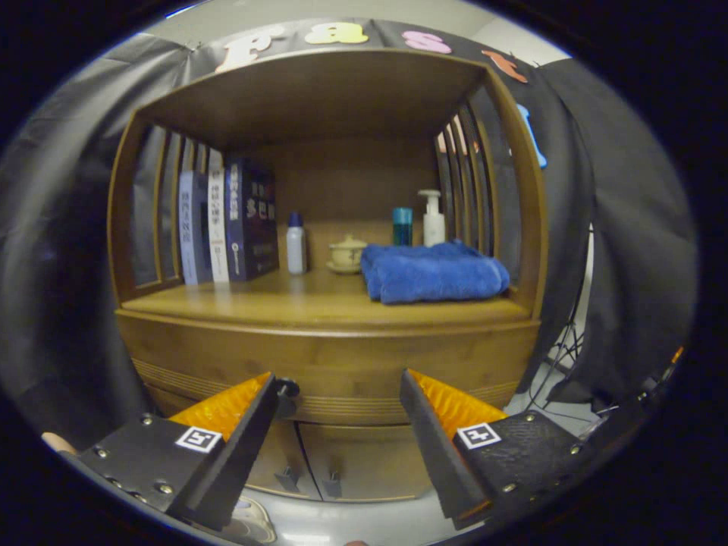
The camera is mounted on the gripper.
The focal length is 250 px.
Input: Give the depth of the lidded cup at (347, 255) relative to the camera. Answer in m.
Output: about 0.452 m
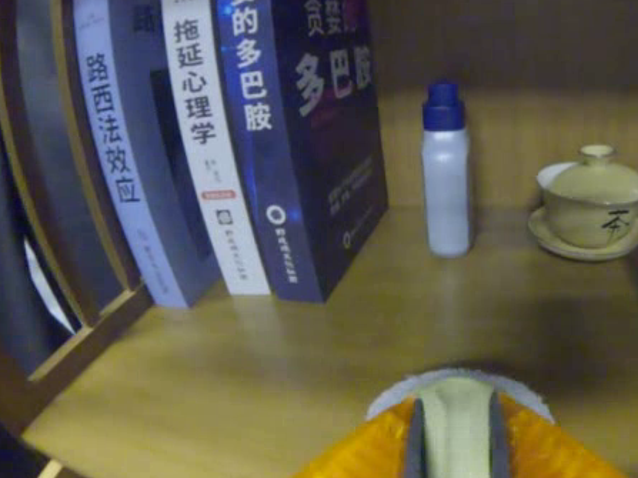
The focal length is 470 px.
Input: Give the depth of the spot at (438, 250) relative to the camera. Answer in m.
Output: about 0.331 m
